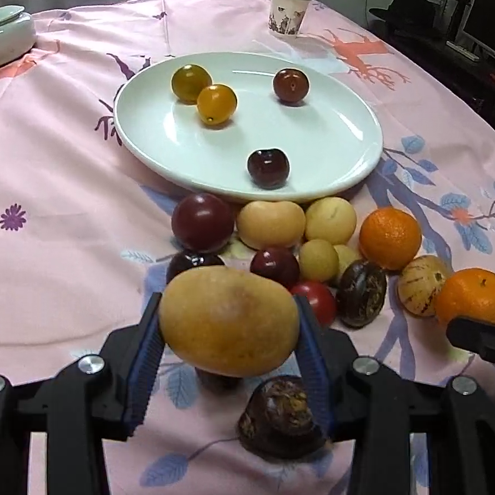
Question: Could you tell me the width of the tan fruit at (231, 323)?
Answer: ~42 mm

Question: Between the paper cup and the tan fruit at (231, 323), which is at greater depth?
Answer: The paper cup

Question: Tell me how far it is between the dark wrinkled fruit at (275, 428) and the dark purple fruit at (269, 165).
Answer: ~184 mm

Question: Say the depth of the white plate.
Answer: ~331 mm

